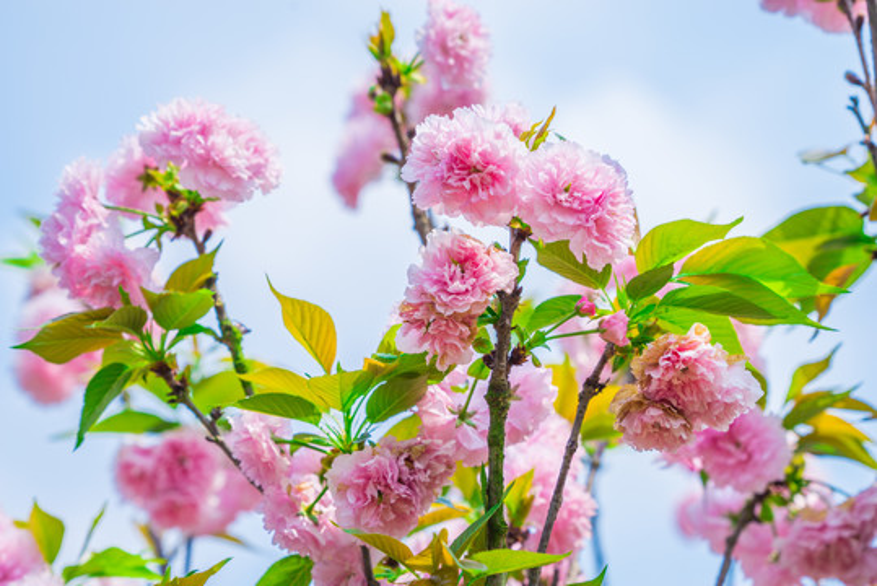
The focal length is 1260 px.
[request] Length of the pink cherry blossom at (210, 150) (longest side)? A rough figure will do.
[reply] 2 inches
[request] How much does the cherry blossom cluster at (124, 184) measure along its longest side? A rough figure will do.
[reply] 4 inches
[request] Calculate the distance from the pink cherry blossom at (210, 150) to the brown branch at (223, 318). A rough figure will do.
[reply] 3 inches
